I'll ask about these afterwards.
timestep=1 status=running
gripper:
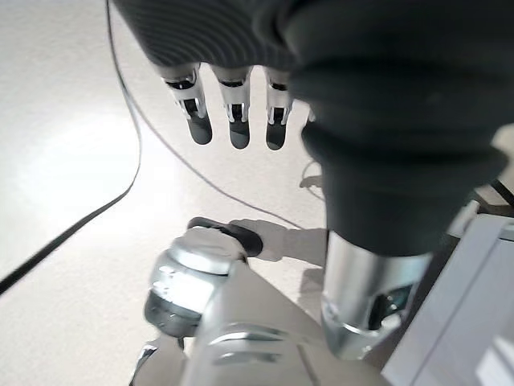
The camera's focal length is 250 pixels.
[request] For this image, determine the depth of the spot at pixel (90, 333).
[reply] About 60.0 centimeters
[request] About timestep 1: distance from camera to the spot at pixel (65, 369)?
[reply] About 60.6 centimeters
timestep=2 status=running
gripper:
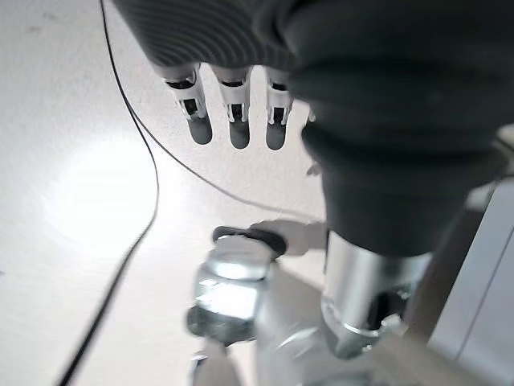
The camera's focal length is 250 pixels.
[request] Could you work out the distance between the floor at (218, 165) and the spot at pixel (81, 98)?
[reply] About 36.9 centimeters
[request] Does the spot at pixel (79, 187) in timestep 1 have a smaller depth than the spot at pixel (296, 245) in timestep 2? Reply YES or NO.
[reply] YES
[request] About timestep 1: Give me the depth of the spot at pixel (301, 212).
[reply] About 70.3 centimeters
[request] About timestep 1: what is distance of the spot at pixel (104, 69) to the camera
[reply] About 60.2 centimeters
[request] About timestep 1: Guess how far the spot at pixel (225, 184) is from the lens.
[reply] About 67.8 centimeters
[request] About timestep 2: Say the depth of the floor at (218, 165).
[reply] About 68.5 centimeters
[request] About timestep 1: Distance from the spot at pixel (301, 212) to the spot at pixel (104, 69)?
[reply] About 61.3 centimeters
